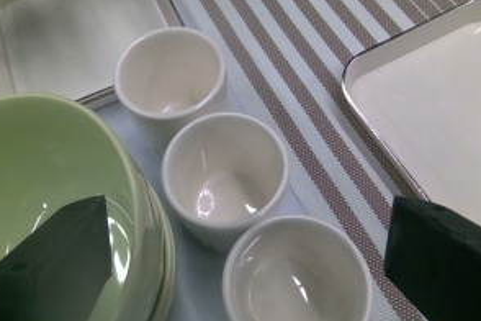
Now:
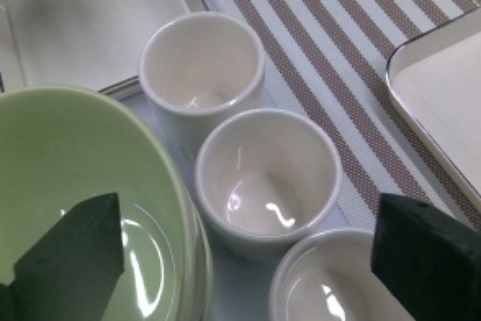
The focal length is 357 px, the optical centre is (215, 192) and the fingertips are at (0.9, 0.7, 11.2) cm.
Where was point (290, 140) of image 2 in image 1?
[247, 138]
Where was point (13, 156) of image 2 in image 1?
out of view
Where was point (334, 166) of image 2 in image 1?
[282, 160]
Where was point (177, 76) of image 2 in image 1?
[151, 84]
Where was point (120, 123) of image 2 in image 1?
[92, 130]
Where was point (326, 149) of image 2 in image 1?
[275, 145]
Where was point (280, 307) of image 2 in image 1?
[234, 287]
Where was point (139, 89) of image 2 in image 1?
[116, 97]
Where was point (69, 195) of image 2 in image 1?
[51, 190]
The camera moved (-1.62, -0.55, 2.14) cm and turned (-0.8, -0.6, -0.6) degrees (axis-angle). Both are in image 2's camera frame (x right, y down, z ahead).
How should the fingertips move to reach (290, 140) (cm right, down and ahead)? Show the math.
Match in image 1: (247, 138)
Lens distortion: small
Corrected for the turn = (247, 138) rotated by (0.8, 0.6, 0.6) degrees = (251, 133)
Shift in x = 251 - 290 = -39 px
Pixels from centre = 251 - 215 = 36 px
Depth = (focal length · move right - pixels from centre · move ahead) / shift = (357 · (-1.62) - 36 · 2.14) / (-39) = (-578.34 - 77.04) / (-39) = -655.38 / (-39) = 16.8 cm
Right of the camera = (x - centre x) · depth / focal length = (290 - 215) · 16.8 / 357 = 3.5 cm
Down from the camera = (y - centre y) · depth / focal length = (140 - 192) · 16.8 / 357 = -2.4 cm
From the fingertips = (right, down, depth) - fingertips = (3.5, -2.4, 16.8) - (0.9, 0.7, 11.2) = (2.6, -3.1, 5.6) cm
Between the fingers? no
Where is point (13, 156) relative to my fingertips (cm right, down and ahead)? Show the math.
Match in image 1: out of view, so can't triangulate
Depth by eye ≈ 14.5 cm
Right of the camera = (x - centre x) · depth / focal length = (13 - 215) · 14.5 / 357 = -8.2 cm
Down from the camera = (y - centre y) · depth / focal length = (156 - 192) · 14.5 / 357 = -1.5 cm
From the fingertips = (right, down, depth) - fingertips = (-8.2, -1.5, 14.5) - (0.9, 0.7, 11.2) = (-9.1, -2.2, 3.3) cm
Between the fingers? no
